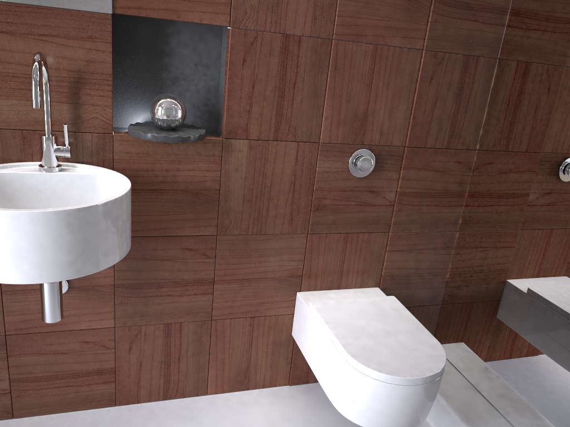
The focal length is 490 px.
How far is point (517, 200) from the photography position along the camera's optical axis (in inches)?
63.2

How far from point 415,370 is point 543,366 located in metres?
0.46

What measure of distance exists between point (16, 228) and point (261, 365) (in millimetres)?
1086

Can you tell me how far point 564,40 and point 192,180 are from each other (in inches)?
46.1

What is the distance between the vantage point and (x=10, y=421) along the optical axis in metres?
1.60

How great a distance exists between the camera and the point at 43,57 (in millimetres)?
1158

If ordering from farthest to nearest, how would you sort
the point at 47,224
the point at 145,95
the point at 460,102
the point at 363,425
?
the point at 460,102
the point at 145,95
the point at 363,425
the point at 47,224

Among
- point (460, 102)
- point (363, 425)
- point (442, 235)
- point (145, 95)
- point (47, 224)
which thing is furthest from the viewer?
point (442, 235)

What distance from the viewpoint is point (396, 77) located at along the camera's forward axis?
5.24ft

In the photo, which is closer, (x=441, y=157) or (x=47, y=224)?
(x=47, y=224)

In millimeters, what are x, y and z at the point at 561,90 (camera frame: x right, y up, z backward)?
(808, 359, -1444)

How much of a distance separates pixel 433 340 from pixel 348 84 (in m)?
0.84

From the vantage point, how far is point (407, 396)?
134 cm

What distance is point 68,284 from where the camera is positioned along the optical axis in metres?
1.50

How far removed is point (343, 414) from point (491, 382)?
2.02 feet

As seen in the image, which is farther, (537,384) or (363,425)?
(537,384)

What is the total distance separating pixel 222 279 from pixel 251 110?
1.87ft

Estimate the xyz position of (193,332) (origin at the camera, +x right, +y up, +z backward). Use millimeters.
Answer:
(-315, -409, -1700)

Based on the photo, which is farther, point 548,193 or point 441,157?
point 441,157

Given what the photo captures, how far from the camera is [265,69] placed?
1.47m

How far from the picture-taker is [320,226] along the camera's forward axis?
1.70 meters

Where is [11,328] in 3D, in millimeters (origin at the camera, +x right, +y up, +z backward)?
(-833, -352, -1505)

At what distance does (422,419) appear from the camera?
4.67 feet
